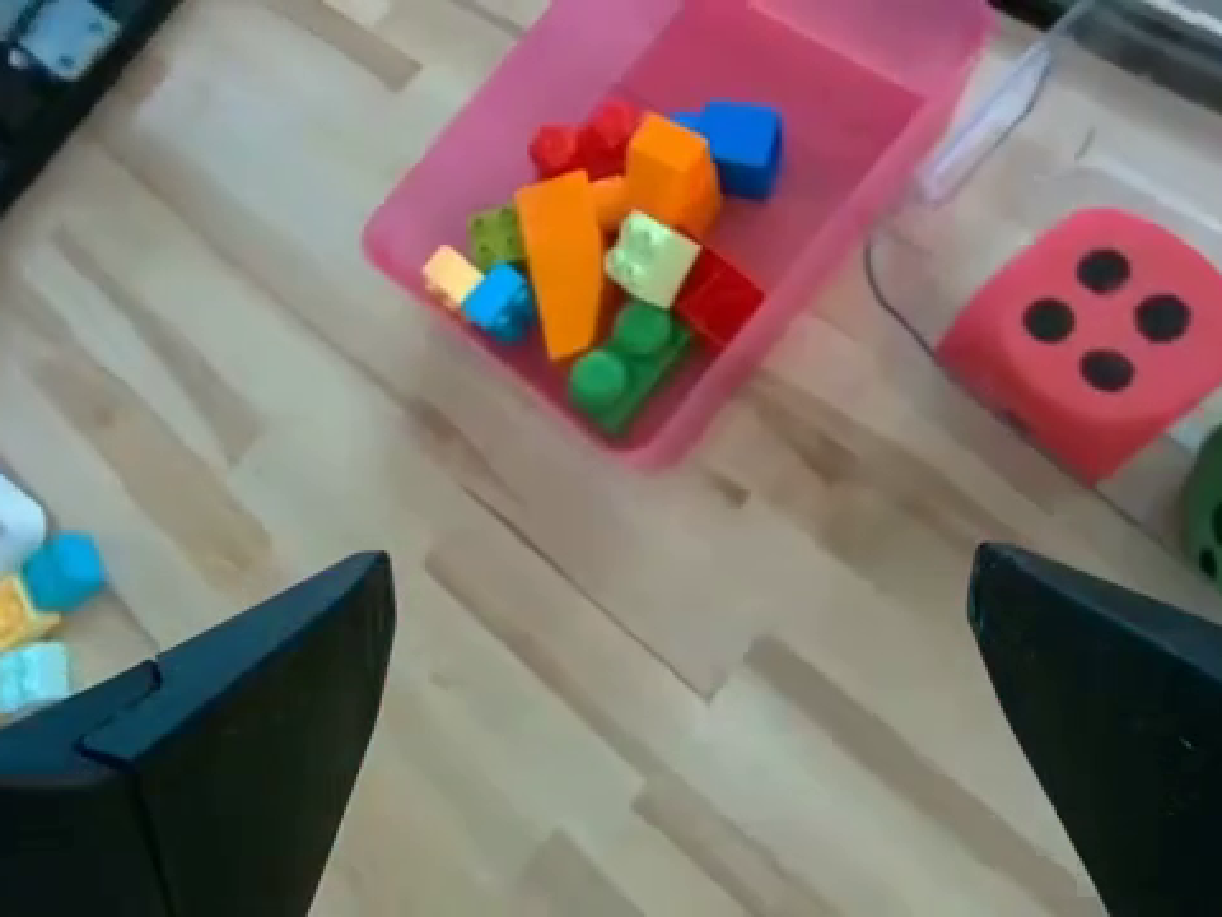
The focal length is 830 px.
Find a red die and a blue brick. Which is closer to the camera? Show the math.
Red die: pixel (1101, 334), depth ≈ 29.2 cm
Blue brick: pixel (64, 576), depth ≈ 45.3 cm
Compare the depths: 29.2 < 45.3
Answer: red die
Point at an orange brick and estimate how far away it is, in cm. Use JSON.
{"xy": [563, 240], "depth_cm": 40.8}
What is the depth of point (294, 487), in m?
0.453
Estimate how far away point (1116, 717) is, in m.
0.086
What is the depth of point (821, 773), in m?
0.356
